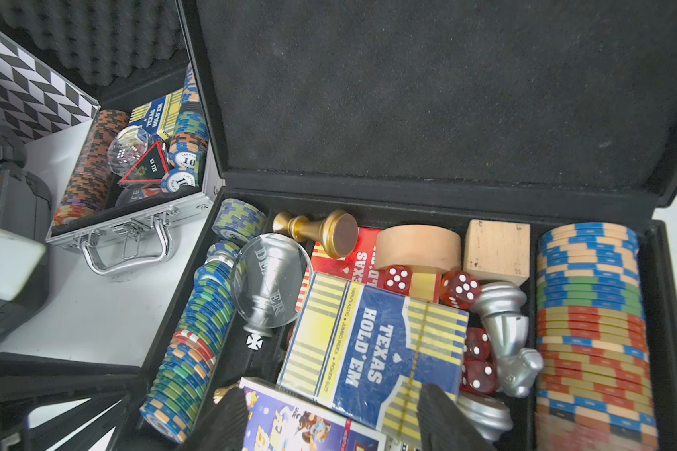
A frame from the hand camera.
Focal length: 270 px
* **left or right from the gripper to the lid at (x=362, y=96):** Right
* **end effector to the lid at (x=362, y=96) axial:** 5.4 in
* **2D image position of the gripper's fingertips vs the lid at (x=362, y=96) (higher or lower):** Lower
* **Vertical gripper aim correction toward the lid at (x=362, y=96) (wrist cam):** Up
